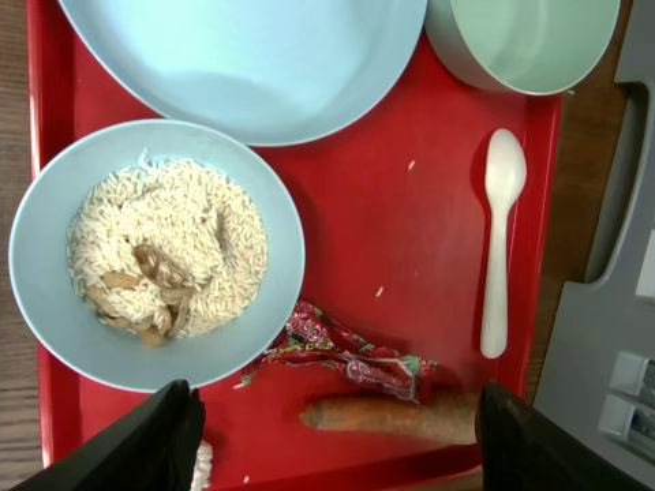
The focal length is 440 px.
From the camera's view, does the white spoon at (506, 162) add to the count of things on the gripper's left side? No
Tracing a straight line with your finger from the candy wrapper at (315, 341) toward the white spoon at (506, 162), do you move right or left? Right
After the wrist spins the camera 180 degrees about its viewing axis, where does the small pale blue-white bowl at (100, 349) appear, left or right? Right
